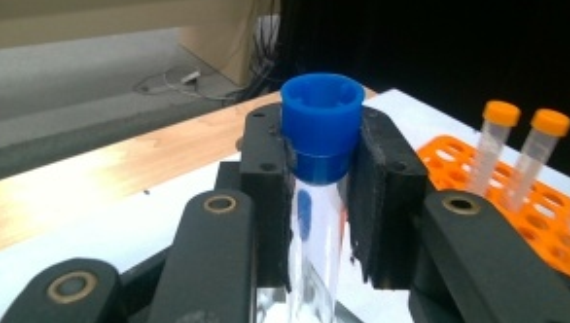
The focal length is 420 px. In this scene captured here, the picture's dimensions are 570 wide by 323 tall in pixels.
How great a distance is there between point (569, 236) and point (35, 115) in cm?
170.1

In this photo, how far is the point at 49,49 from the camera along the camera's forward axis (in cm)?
200.2

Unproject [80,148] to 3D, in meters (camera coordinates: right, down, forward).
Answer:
(-0.715, -0.045, 1.449)

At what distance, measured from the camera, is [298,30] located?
142.8 centimetres

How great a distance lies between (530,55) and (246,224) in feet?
3.797

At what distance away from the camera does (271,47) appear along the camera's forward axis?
1852mm

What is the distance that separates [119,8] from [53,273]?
1.564 meters

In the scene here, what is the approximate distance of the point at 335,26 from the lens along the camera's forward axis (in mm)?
1420

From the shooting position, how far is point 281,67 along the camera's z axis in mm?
1513

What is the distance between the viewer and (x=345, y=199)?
0.349ft

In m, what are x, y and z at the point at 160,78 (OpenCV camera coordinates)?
(-0.584, -0.388, 1.938)

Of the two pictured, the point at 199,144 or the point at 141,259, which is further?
the point at 199,144

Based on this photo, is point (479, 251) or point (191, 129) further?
point (191, 129)

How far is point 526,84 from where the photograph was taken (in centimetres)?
104.5

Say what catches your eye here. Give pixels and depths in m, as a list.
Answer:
- blue cap [321, 129]: 0.091 m

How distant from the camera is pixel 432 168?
1.227 ft

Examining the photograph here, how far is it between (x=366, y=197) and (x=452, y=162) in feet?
1.075

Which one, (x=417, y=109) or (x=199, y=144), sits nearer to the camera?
(x=199, y=144)
